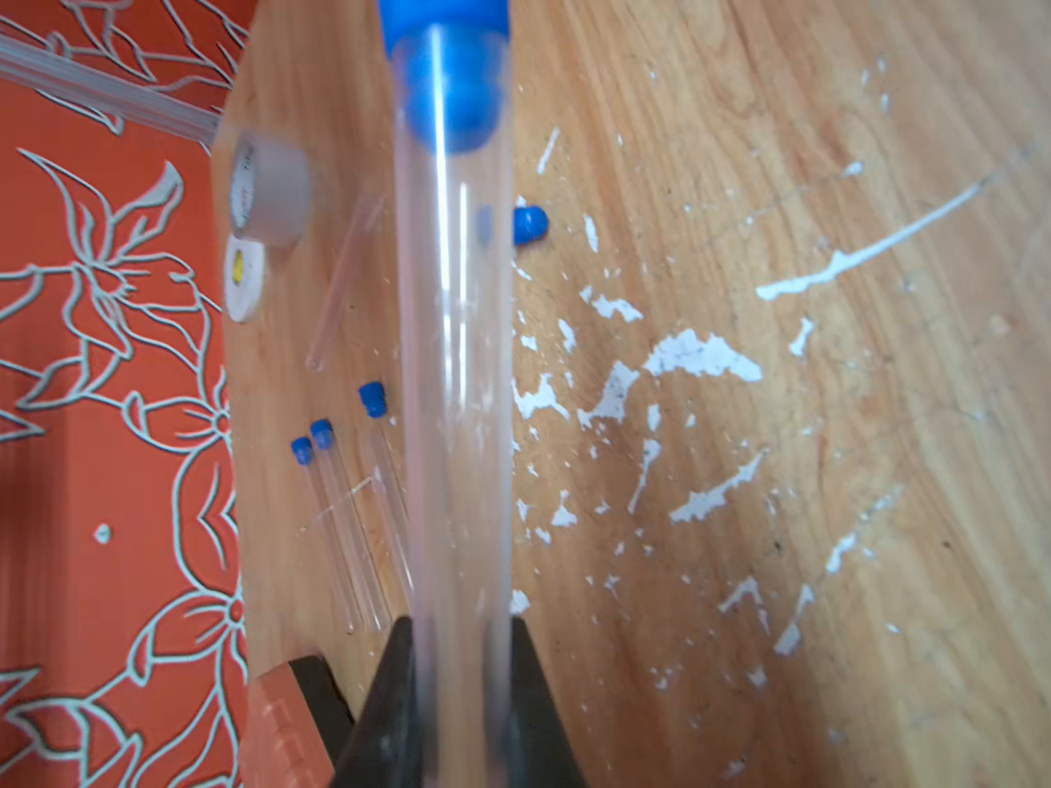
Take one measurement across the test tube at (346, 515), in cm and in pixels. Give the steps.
Real size ≈ 15.5 cm
Edge pixels: (319, 420), (379, 630)
Apparent size = √((379 - 319)² + (630 - 420)²) = 218 px
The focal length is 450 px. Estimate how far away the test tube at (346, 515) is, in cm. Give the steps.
Distance from the camera = focal length × real size / apparent size = 450 × 15.5 / 218 = 32.0 cm
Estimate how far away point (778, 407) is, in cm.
13.8
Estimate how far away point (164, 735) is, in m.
0.500
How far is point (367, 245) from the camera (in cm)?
32.5
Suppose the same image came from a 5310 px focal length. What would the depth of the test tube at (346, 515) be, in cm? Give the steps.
Distance from the camera = focal length × real size / apparent size = 5310 × 15.5 / 218 = 377.5 cm
